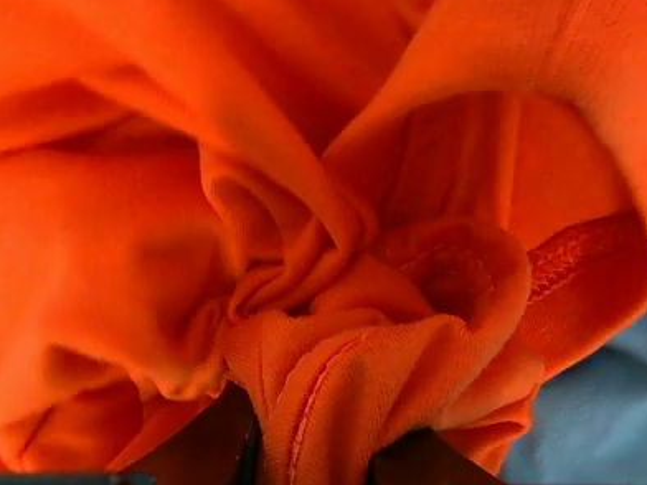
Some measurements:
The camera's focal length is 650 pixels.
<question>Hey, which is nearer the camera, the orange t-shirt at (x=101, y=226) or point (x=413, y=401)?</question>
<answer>point (x=413, y=401)</answer>
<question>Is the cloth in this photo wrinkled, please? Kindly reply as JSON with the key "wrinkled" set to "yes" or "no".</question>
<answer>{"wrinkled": "yes"}</answer>
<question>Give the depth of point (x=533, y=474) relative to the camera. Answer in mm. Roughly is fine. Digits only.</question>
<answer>166</answer>
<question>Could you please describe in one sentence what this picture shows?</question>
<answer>A close-up of bunched-up, bright orange fabric with visible seams, with dark gripper parts at the bottom edge and a patch of blue-grey in the lower right corner.</answer>
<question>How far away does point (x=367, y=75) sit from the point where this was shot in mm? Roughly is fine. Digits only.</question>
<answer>118</answer>
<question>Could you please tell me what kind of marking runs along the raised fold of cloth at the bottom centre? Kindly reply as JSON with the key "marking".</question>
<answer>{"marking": "a line of stitching"}</answer>
